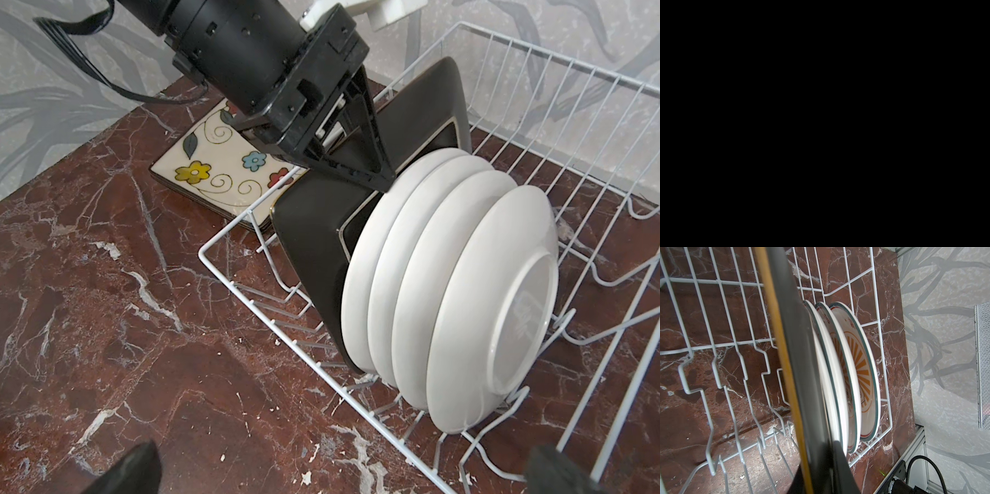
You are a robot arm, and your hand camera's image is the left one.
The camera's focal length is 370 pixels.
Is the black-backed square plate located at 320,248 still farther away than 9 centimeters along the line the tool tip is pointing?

Yes.

